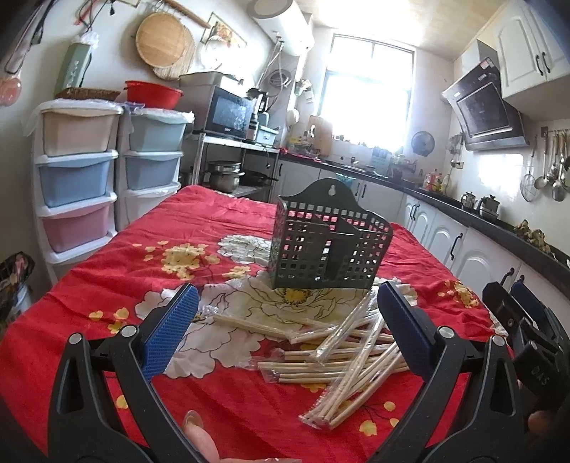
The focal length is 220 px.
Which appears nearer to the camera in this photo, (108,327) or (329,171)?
(108,327)

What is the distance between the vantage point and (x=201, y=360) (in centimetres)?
16.5

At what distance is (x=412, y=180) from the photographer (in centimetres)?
211.3

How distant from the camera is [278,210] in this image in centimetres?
32.1

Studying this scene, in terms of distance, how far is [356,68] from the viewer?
2.177m

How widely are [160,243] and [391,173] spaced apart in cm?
243.2

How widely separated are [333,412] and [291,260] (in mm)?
202

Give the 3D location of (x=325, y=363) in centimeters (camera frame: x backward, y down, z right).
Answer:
(-18.4, 13.4, 4.0)

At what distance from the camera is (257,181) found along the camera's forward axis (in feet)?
6.305

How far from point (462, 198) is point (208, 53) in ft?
6.697

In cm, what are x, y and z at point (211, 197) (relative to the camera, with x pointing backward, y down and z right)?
(-65.5, -9.4, -22.7)

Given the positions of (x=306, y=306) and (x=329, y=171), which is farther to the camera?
(x=329, y=171)

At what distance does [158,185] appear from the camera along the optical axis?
86.9cm

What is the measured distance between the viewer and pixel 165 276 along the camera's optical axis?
0.899 ft

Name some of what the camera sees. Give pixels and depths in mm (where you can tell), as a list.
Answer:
- red basin [154,93]: 668 mm
- dark green plastic utensil holder [328,243]: 309 mm
- bright window [367,89]
- microwave [228,114]: 1097 mm
- red floral cloth [220,228]: 458 mm

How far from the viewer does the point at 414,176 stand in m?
2.115

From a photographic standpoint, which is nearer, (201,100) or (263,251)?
(263,251)

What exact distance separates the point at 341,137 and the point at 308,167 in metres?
0.788
